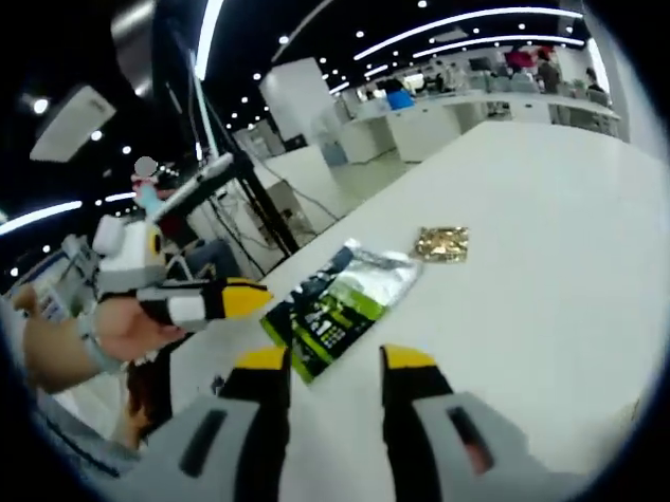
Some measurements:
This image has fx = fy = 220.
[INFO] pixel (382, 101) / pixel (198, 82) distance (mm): 3148
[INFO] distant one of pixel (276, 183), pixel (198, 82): pixel (276, 183)
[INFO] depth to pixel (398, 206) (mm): 334
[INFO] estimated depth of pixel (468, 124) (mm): 2161
